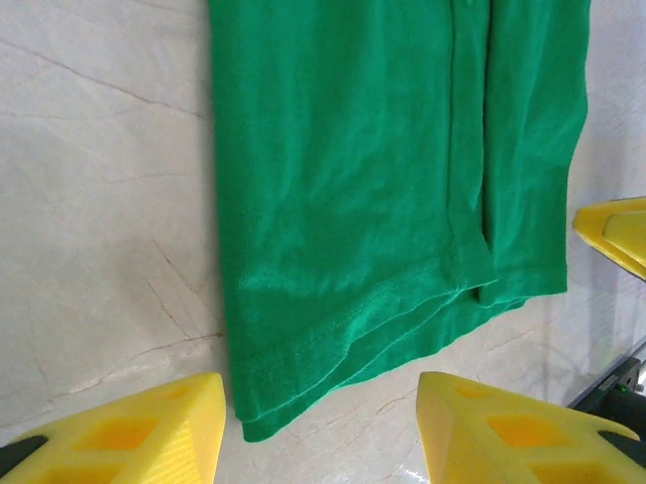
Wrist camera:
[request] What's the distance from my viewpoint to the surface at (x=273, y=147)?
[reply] Approximately 12.0 cm.
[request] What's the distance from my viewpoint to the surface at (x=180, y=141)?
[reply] Approximately 11.0 cm.
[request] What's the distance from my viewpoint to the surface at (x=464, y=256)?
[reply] Approximately 19.0 cm.
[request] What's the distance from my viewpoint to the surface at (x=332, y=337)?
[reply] Approximately 14.3 cm.
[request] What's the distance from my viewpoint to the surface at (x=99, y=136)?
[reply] Approximately 9.7 cm.
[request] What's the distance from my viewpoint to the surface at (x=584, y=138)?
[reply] Approximately 28.9 cm.
